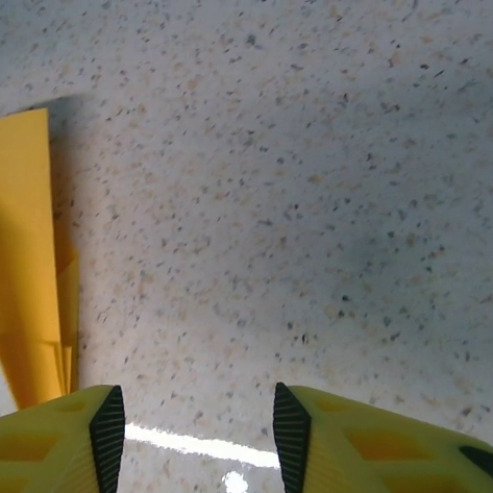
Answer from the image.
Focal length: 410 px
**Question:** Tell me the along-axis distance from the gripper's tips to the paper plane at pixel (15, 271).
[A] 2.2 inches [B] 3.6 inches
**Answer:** [B] 3.6 inches

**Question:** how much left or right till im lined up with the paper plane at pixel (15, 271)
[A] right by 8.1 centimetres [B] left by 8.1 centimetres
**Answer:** [B] left by 8.1 centimetres

